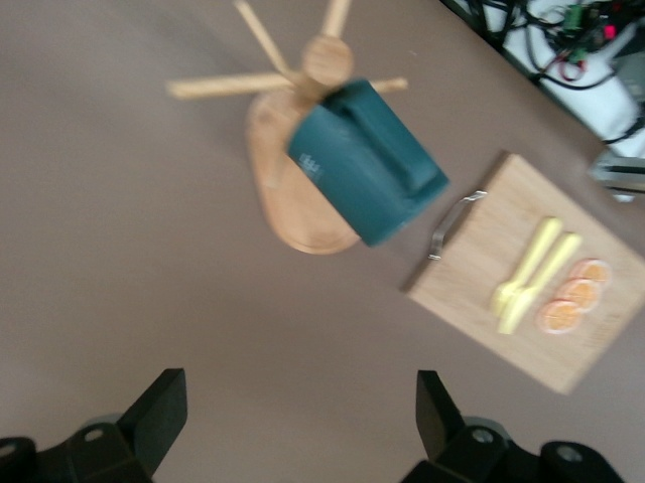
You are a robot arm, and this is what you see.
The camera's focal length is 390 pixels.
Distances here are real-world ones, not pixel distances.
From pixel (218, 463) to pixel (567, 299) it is fifty-eight centimetres.
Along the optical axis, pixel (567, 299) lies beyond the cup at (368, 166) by thirty-two centimetres.
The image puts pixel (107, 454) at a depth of ten centimetres.
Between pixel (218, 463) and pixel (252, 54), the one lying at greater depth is pixel (218, 463).
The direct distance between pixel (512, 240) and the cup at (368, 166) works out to thirty-seven centimetres.
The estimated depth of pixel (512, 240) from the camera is fifty-five centimetres.
